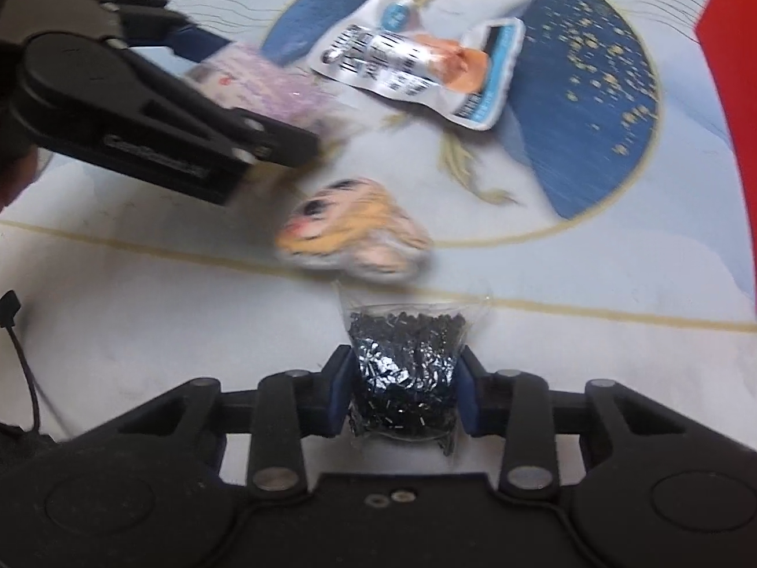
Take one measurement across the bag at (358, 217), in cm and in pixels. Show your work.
Physical size ≈ 3.9 cm
Edges: (347, 273), (366, 178)
Apparent size = √((366 - 347)² + (273 - 178)²) = 97 px
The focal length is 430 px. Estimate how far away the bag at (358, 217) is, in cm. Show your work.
Distance = focal length · physical size / apparent size = 430 · 3.9 / 97 = 17.3 cm
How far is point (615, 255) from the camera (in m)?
0.182
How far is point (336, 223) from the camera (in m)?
0.160
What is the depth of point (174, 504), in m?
0.047
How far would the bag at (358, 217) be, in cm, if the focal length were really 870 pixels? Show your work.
Distance = focal length · physical size / apparent size = 870 · 3.9 / 97 = 35.0 cm
